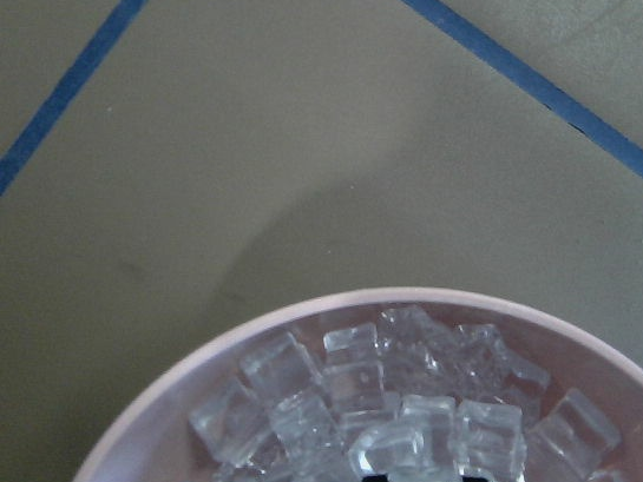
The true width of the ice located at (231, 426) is 25 mm.
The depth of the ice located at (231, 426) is 193 mm.
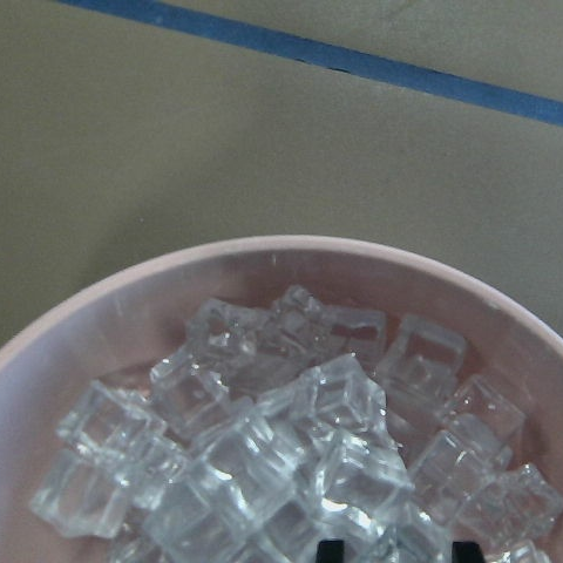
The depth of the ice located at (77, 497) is 177 mm.
